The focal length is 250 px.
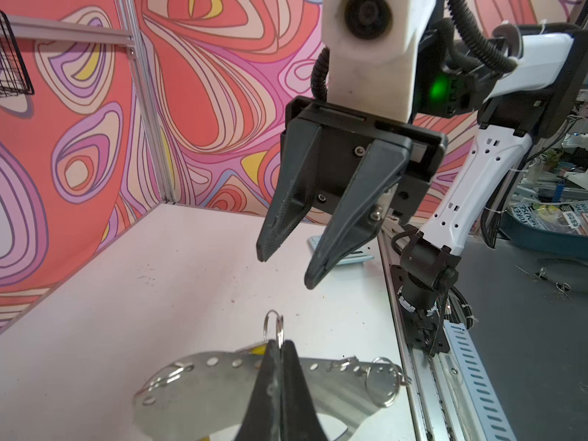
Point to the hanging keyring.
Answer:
(383,384)

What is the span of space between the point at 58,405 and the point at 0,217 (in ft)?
1.137

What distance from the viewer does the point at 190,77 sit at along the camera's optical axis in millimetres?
684

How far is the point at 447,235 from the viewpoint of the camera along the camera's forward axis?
43.4 cm

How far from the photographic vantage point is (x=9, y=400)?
34.2cm

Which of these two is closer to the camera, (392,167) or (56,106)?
(392,167)

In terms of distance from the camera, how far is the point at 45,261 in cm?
51.4

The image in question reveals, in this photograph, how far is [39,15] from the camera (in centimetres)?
45.4

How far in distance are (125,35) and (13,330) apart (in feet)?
2.255

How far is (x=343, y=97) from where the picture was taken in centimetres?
15.6

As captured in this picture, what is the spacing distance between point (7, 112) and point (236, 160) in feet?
1.640

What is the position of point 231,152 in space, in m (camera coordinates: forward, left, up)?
(0.775, 0.201, 0.204)

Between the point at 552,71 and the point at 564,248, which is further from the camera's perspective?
the point at 564,248

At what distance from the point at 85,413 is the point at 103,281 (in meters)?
0.267

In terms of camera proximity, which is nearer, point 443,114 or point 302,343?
point 443,114

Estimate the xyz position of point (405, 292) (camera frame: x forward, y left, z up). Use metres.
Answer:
(0.506, -0.219, -0.133)

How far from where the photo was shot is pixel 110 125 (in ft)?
2.080

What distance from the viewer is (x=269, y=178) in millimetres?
797
